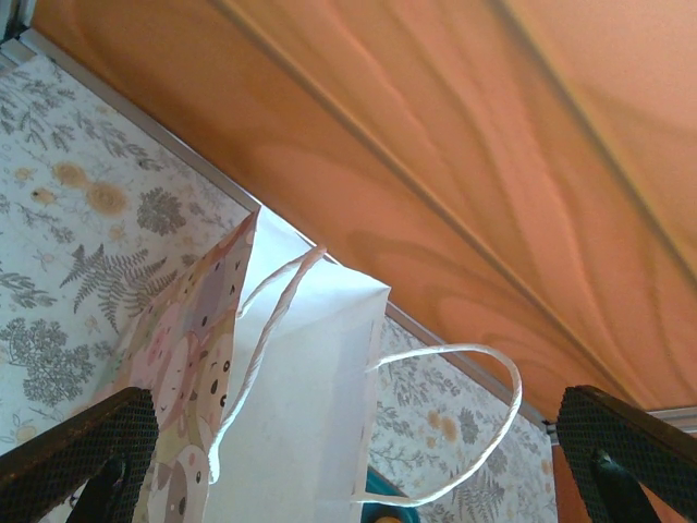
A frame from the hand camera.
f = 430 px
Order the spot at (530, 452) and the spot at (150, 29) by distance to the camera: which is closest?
When the spot at (530, 452) and the spot at (150, 29) are compared by distance to the camera, the closer is the spot at (150, 29).
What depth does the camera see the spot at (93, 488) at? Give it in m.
Seen from the camera, the spot at (93, 488) lies at a depth of 0.081m.
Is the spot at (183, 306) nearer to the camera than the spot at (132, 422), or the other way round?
Checking the spot at (132, 422) against the spot at (183, 306), the one with less depth is the spot at (132, 422).
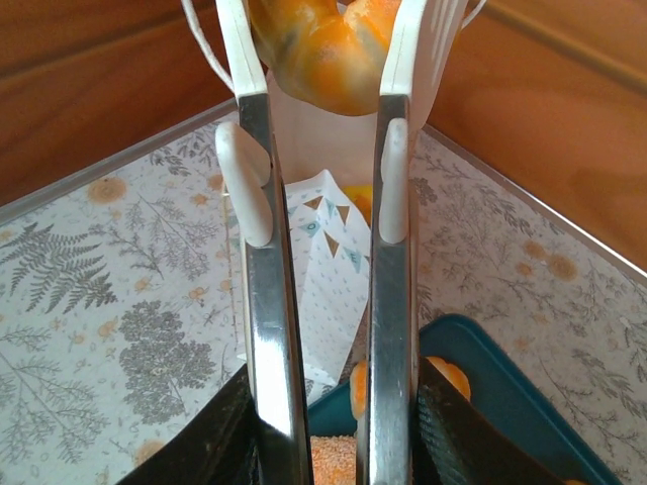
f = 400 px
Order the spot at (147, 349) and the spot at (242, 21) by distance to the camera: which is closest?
When the spot at (147, 349) and the spot at (242, 21) are compared by distance to the camera, the closer is the spot at (242, 21).
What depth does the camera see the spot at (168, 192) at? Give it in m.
Seen from the camera, the spot at (168, 192) lies at a depth of 0.512m.
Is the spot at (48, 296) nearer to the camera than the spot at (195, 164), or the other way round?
Checking the spot at (195, 164) against the spot at (48, 296), the one with less depth is the spot at (48, 296).
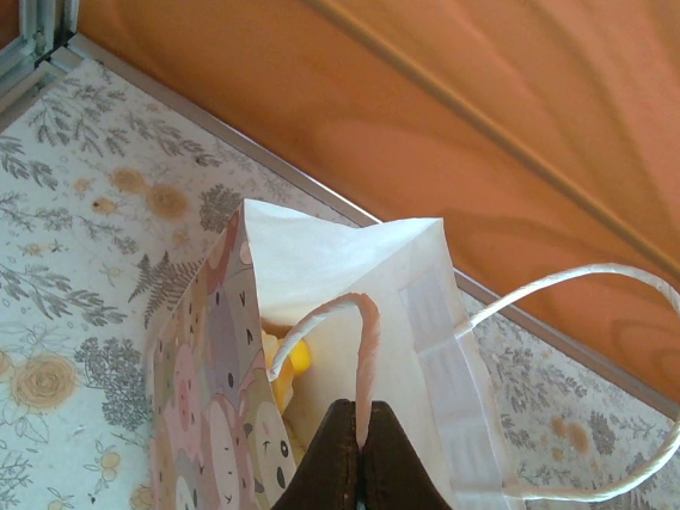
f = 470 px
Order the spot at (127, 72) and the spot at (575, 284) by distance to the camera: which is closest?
When the spot at (127, 72) and the spot at (575, 284) are compared by distance to the camera, the closer is the spot at (127, 72).
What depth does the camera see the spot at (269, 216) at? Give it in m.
Seen from the camera, the spot at (269, 216) lies at a depth of 0.198m.
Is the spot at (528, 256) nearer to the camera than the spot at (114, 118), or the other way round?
Checking the spot at (114, 118) against the spot at (528, 256), the one with less depth is the spot at (114, 118).
